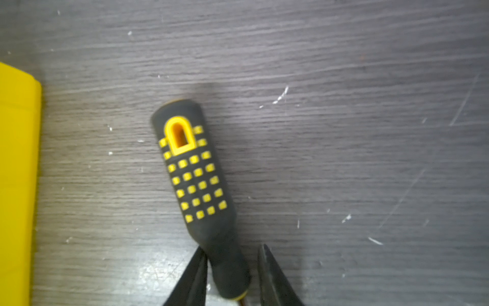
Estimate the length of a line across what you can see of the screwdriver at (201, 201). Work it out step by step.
Real size ≈ 2.3 cm
Edges: (180, 209), (229, 192)
Apparent size = √((229 − 180)² + (209 − 192)²) = 52 px
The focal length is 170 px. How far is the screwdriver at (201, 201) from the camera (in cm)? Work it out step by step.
Distance = focal length × real size / apparent size = 170 × 2.3 / 52 = 7.5 cm
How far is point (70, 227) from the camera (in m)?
0.11
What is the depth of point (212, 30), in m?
0.10
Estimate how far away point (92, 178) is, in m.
0.11
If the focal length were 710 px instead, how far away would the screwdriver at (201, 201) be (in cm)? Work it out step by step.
Distance = focal length × real size / apparent size = 710 × 2.3 / 52 = 31.4 cm
